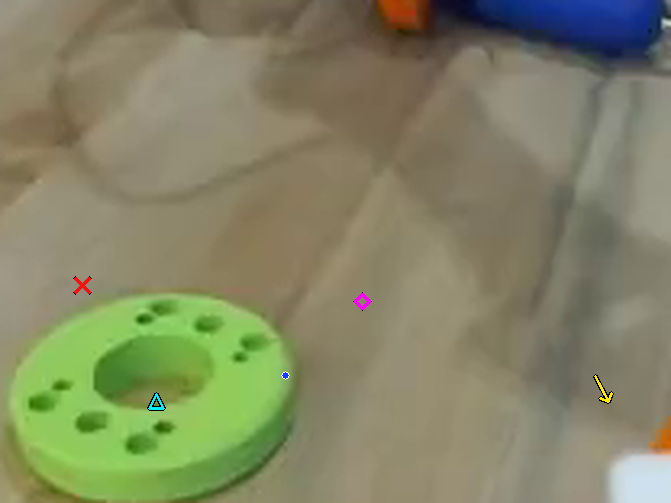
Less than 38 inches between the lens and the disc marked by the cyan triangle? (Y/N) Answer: Y
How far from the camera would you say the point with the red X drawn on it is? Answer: 18.7 inches
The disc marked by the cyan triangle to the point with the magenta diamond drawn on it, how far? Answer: 3.5 inches
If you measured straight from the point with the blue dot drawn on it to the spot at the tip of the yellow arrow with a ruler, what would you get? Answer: 4.5 inches
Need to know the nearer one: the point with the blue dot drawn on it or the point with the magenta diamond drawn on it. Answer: The point with the blue dot drawn on it
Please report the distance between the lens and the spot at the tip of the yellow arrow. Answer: 16.0 inches
